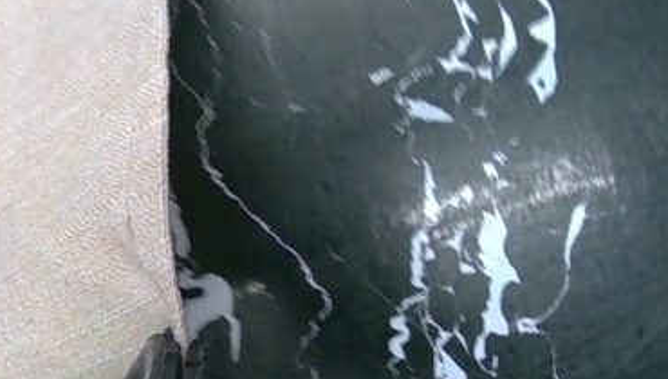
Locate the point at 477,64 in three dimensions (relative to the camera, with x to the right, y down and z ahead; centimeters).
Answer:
(3.9, -3.4, 23.0)

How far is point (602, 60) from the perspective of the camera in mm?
231

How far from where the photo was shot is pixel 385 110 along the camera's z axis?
231 millimetres

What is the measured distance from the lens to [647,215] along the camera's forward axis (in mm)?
238

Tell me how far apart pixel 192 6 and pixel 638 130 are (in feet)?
0.427

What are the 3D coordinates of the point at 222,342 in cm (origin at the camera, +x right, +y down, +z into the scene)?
(-3.5, 4.8, 24.0)

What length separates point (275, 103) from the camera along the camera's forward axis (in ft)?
0.753

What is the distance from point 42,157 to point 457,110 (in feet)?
0.386

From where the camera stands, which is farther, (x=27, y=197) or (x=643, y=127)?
(x=643, y=127)

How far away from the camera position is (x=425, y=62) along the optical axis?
0.229 m

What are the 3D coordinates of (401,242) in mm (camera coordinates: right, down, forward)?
(19, 16, 237)

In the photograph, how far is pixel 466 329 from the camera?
0.242m

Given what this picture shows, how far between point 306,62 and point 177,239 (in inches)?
2.54

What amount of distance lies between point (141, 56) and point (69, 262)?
6.3 cm

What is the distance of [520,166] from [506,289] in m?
0.037

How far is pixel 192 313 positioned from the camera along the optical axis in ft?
0.783

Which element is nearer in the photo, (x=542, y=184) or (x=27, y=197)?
(x=27, y=197)

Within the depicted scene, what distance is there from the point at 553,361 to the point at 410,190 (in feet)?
0.226

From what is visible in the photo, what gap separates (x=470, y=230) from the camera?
0.237 m

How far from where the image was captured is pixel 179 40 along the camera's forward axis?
226 mm
